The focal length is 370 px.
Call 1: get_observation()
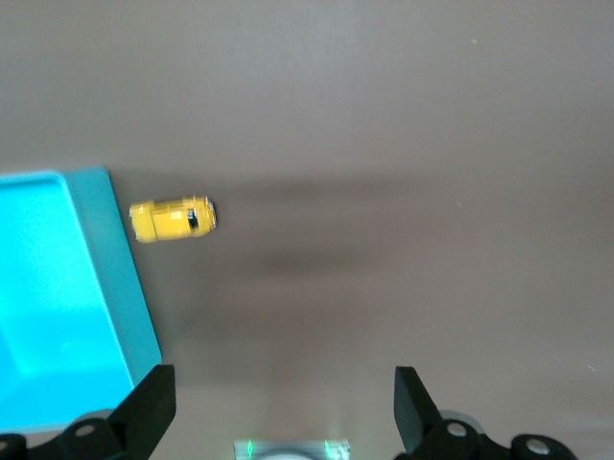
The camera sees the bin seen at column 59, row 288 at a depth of 52 cm.
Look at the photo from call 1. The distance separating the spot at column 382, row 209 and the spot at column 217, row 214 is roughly 22 cm.
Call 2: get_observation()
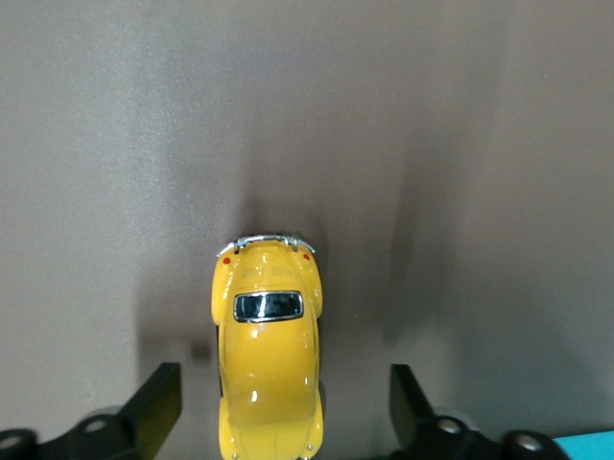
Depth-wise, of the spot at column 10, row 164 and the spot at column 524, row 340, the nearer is the spot at column 10, row 164.
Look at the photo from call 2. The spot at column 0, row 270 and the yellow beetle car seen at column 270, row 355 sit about 12 cm from each other.
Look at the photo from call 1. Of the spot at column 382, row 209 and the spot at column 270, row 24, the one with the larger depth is the spot at column 382, row 209.
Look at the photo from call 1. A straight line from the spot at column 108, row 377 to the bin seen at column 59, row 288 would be 15 cm long.
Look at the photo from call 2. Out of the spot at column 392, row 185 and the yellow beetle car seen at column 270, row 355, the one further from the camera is the spot at column 392, row 185.
